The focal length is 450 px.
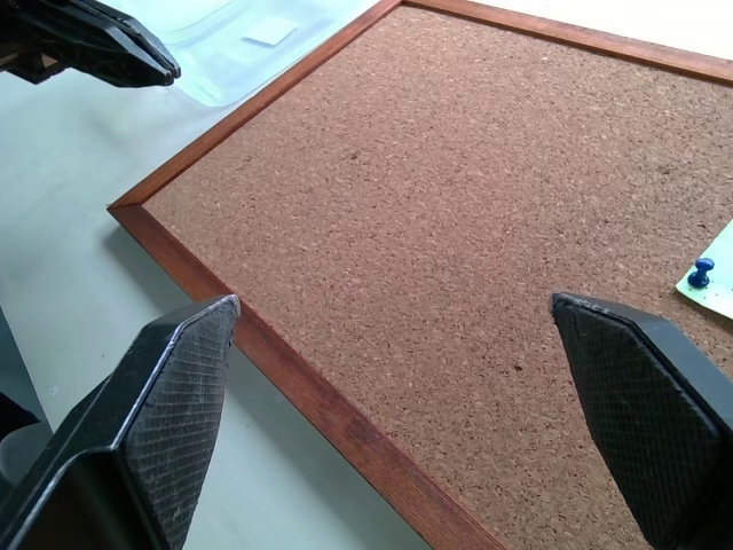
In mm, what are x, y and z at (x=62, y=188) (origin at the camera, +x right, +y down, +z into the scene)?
(-209, -60, 311)

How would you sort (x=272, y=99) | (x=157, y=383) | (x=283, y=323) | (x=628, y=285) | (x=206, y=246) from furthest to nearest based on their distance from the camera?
(x=272, y=99)
(x=206, y=246)
(x=283, y=323)
(x=628, y=285)
(x=157, y=383)

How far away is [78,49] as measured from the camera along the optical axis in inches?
8.58

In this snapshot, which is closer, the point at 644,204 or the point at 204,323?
the point at 204,323

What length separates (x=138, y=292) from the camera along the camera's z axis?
240 millimetres

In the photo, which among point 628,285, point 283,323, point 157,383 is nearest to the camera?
point 157,383

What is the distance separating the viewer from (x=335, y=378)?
0.636 ft

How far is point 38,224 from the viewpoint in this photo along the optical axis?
0.295m

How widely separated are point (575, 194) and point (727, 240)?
65mm

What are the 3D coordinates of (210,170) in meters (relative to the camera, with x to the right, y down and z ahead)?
(-0.097, -0.067, 0.290)

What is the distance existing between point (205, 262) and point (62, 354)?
0.085 metres

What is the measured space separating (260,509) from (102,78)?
221 mm

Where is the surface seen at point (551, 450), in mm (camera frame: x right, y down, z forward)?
(69, 64, 161)

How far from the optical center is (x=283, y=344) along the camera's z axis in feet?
0.665

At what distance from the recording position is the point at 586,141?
23.9cm

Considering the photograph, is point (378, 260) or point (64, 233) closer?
point (378, 260)

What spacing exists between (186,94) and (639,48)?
0.309 meters

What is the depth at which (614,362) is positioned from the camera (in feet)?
0.255

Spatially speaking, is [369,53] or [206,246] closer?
[206,246]

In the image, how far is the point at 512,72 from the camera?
0.283m

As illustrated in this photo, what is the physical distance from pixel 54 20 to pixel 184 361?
0.230 meters

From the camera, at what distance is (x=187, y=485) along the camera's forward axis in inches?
2.86

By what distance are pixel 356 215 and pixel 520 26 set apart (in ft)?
0.612
